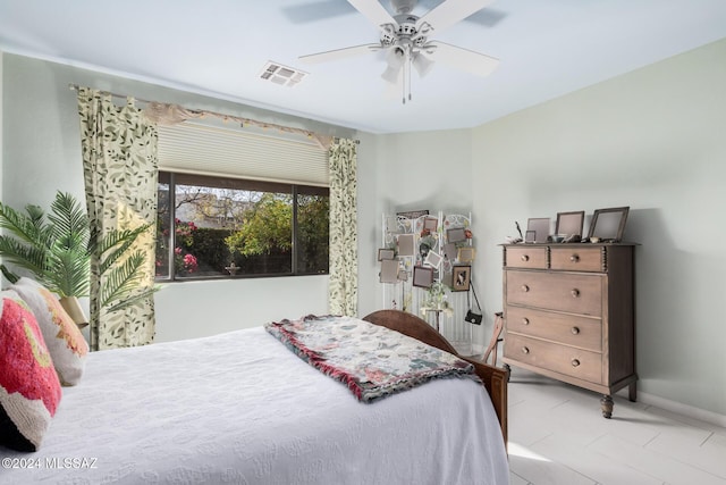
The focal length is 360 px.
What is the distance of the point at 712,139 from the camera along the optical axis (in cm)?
248

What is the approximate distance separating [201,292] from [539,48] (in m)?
3.42

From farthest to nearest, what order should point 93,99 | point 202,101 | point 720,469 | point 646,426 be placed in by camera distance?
point 202,101 > point 93,99 > point 646,426 > point 720,469

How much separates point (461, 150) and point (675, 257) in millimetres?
2321

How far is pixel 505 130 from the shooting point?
3.84 metres

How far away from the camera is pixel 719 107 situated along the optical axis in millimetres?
2457

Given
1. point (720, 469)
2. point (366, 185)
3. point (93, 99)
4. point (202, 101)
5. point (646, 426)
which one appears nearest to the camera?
point (720, 469)

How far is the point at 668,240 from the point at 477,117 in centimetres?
210

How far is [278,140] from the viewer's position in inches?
149

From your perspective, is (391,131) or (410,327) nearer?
(410,327)

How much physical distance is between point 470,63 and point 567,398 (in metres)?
2.60

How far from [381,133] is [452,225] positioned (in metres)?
1.46

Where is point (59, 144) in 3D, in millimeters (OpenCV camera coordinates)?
(-2406, -773, 2822)

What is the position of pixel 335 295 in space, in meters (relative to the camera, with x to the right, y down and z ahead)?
(-0.31, 0.60, 4.02)

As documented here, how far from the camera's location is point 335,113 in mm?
3762

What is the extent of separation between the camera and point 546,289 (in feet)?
9.21

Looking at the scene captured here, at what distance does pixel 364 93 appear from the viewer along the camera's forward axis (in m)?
3.29

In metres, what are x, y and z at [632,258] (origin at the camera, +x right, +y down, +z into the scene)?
(2.11, 0.12, 2.78)

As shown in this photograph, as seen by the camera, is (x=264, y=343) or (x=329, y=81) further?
(x=329, y=81)

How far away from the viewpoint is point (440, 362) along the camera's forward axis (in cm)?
158

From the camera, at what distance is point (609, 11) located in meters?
2.09

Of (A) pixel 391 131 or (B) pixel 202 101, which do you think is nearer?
(B) pixel 202 101

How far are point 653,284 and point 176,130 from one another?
4.19 metres
